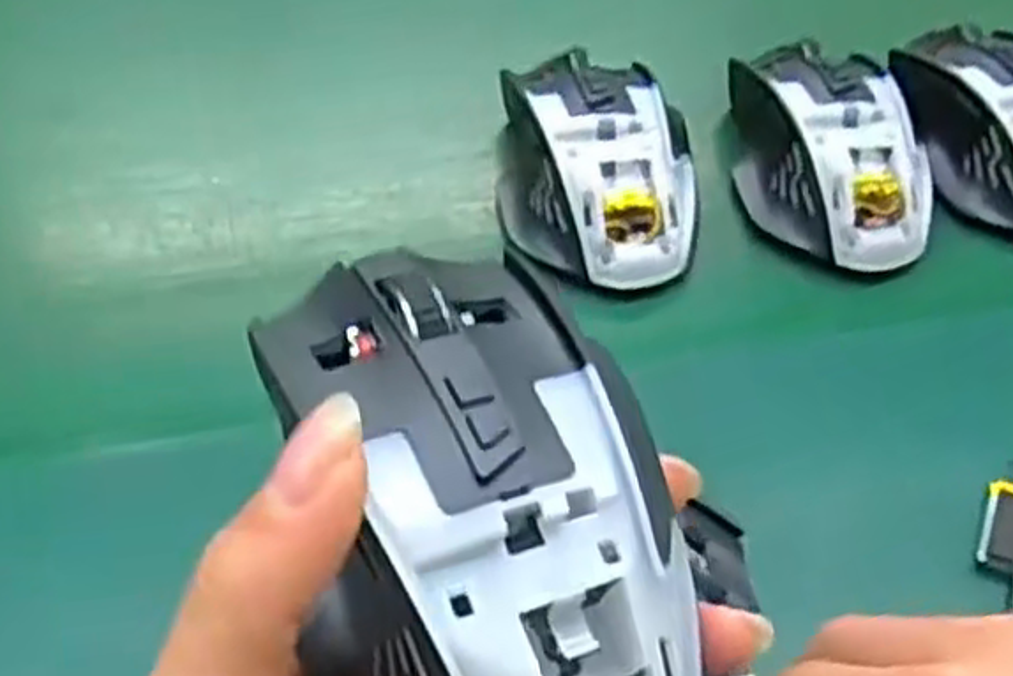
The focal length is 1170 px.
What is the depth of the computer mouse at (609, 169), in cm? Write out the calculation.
Opposite edges: (584, 50), (584, 283)
Physical size ≈ 8.8 cm
Size in pixels = 283 - 50 = 233 px
Distance = focal length * physical size / size in pixels = 1170 * 8.8 / 233 = 44.2 cm
